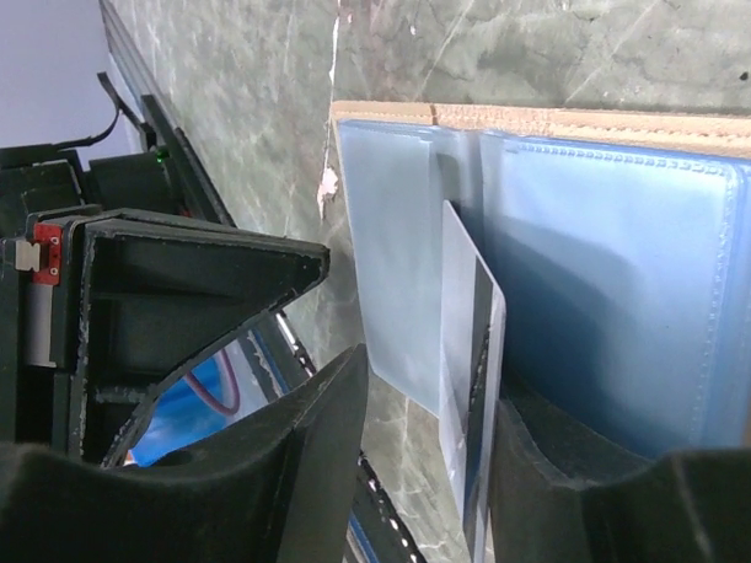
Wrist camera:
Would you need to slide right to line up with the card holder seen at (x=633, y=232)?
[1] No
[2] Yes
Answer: 2
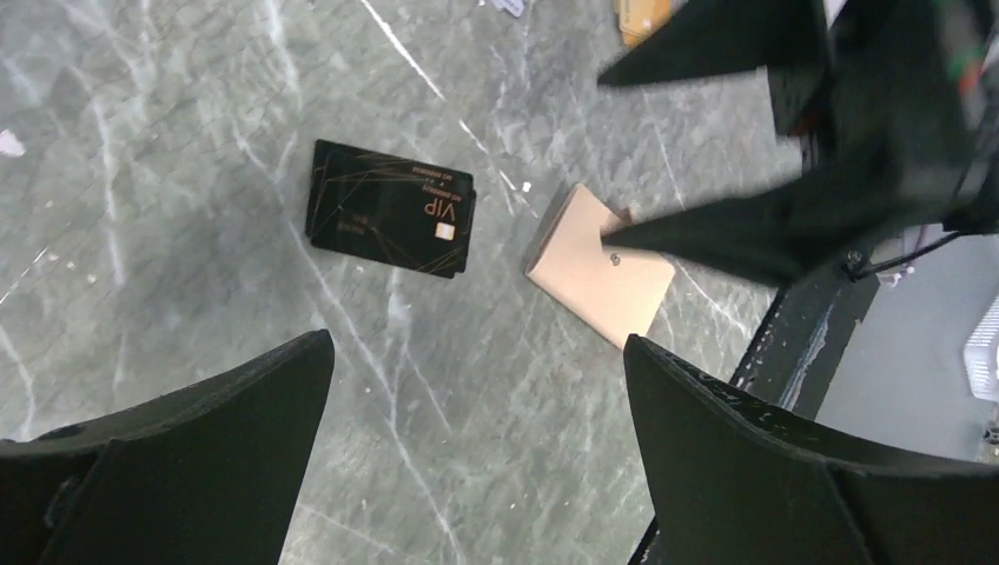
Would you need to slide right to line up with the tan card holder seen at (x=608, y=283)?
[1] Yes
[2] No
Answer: 1
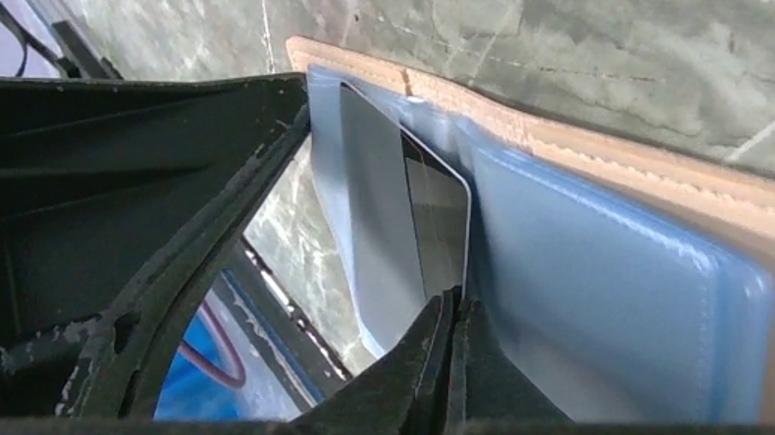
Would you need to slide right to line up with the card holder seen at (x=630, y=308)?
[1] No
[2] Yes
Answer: 2
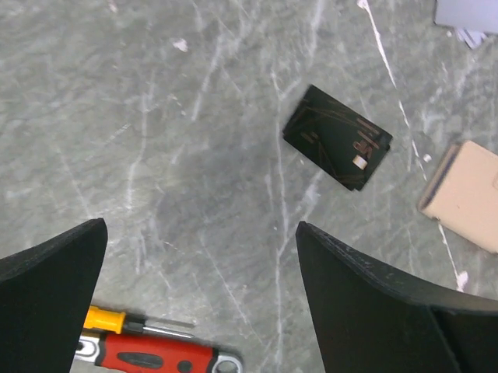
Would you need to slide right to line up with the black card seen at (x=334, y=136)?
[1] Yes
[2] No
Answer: 1
